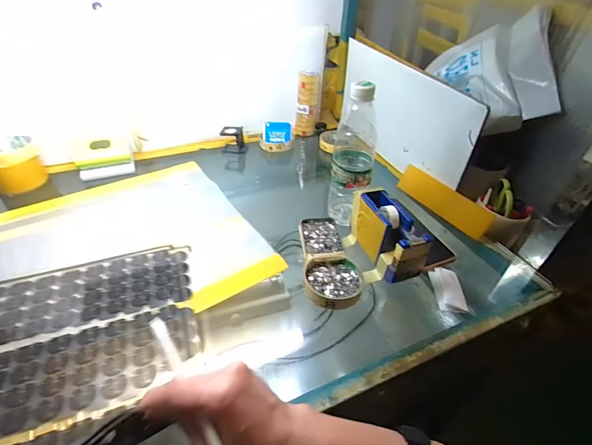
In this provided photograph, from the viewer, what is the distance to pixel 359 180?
1.661 ft

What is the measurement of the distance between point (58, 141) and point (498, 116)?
33.80 inches

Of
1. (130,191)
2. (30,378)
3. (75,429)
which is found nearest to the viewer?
(75,429)

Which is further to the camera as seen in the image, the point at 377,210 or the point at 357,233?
the point at 357,233

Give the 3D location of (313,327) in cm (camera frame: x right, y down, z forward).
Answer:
(3.2, 20.1, 62.2)

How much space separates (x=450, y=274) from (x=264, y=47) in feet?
2.189

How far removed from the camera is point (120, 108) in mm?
740

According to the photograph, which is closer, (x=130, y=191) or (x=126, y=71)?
(x=130, y=191)

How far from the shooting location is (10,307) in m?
0.416

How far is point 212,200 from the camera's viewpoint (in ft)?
2.018

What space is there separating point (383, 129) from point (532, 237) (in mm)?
367

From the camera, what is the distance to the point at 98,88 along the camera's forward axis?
72.1cm

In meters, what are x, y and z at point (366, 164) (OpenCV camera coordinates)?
(0.115, -0.094, 0.532)

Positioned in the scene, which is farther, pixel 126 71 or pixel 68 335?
pixel 126 71

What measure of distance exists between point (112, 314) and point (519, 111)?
67.3 centimetres

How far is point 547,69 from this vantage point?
505mm

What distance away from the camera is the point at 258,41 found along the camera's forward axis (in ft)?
2.592

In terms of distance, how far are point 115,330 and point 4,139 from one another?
0.509m

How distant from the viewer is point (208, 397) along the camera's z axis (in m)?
0.243

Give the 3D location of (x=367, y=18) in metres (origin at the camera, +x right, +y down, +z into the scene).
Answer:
(0.208, -0.593, 0.951)

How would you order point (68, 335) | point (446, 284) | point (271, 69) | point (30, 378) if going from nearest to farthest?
point (30, 378)
point (68, 335)
point (446, 284)
point (271, 69)

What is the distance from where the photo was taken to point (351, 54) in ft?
2.564

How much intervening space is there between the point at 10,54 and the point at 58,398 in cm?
67.9
